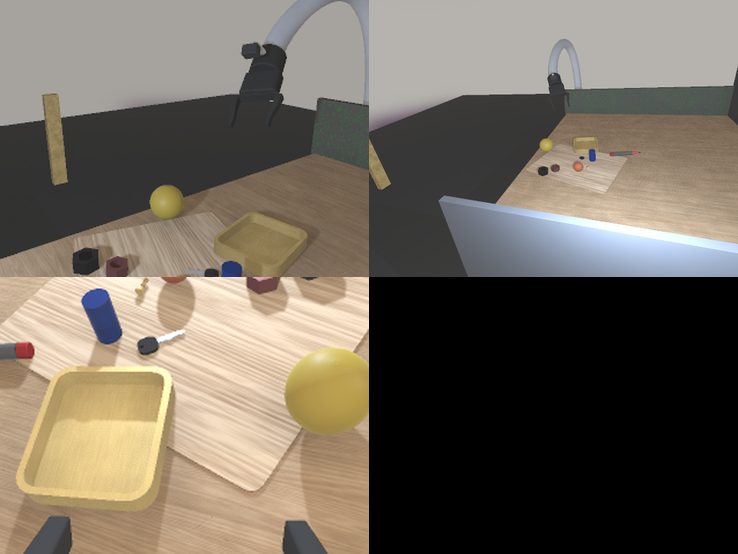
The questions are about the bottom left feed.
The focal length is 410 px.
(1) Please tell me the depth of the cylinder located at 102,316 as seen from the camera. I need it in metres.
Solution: Roughly 0.411 metres.
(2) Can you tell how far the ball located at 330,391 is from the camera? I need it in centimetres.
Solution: Roughly 29.2 centimetres.
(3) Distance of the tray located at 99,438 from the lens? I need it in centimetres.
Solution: Roughly 36.9 centimetres.
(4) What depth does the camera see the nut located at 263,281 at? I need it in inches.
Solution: Roughly 17.2 inches.
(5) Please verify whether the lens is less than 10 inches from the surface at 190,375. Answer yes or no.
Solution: No.
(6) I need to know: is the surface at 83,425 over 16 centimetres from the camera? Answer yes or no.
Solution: Yes.
